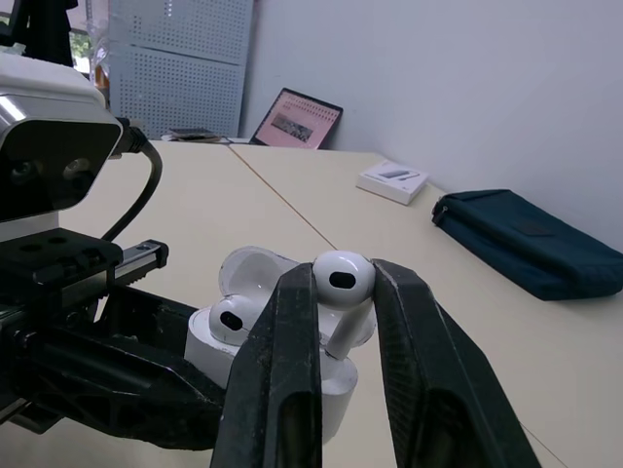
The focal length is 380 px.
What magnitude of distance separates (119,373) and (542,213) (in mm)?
665

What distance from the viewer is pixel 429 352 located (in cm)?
6.4

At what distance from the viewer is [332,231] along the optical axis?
0.51 meters

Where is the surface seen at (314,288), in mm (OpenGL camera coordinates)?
(0, -11, -83)

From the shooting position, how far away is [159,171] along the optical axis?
0.623 feet

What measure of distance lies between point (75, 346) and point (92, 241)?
0.04 m

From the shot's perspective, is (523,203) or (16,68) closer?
(16,68)

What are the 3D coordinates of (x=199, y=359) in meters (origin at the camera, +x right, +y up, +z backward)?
(-0.032, -0.034, -0.106)

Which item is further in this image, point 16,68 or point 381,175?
point 381,175

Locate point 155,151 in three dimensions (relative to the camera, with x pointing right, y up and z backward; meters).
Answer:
(-0.074, 0.039, -0.177)

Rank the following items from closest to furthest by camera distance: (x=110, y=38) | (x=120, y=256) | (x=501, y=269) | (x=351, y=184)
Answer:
(x=120, y=256) < (x=501, y=269) < (x=351, y=184) < (x=110, y=38)

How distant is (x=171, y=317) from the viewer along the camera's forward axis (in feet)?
0.44

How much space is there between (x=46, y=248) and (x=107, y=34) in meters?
1.31

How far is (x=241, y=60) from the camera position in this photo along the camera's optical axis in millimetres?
1373

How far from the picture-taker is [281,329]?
0.228 feet

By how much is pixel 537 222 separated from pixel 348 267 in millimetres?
574

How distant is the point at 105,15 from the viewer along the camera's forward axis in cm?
113.8

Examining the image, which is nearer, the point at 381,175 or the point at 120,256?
the point at 120,256

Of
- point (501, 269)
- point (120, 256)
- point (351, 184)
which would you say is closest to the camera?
point (120, 256)

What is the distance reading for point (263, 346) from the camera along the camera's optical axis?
6.8 cm

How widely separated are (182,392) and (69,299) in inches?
2.14

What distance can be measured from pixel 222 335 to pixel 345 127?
3.237 ft

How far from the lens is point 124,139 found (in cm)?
15.0
